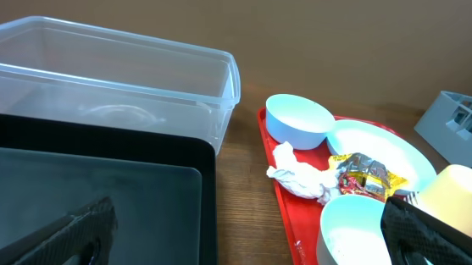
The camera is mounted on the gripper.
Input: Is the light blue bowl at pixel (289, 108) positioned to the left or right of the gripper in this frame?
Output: From what I can see, right.
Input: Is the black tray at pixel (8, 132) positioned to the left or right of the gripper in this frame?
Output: From what I can see, left.
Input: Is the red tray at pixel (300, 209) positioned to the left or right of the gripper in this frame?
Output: From what I can see, right.
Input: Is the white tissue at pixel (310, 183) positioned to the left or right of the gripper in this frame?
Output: From what I can see, right.
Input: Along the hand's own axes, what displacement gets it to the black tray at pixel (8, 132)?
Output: Measured from the fingertips in the gripper's frame, the black tray at pixel (8, 132) lies 10.5 inches to the left, 3.1 inches down and 7.4 inches forward.
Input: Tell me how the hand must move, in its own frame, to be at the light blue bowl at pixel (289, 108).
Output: It's 2.6 inches to the right, 5.2 inches down and 14.3 inches forward.
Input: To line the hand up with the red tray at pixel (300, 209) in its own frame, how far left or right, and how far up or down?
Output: To center the red tray at pixel (300, 209) on the tool axis, the gripper moves 2.4 inches to the right and 7.1 inches down.
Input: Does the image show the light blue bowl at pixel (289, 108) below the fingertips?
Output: No.
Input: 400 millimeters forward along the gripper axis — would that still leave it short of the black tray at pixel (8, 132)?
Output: No
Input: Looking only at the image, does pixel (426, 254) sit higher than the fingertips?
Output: No.
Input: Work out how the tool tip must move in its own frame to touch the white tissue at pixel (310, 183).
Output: In gripper coordinates, the offset from the fingertips to the white tissue at pixel (310, 183) is 2.8 inches to the right, 5.9 inches down and 7.5 inches forward.
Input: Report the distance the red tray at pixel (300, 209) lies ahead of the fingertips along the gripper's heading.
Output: It's 7.0 inches.
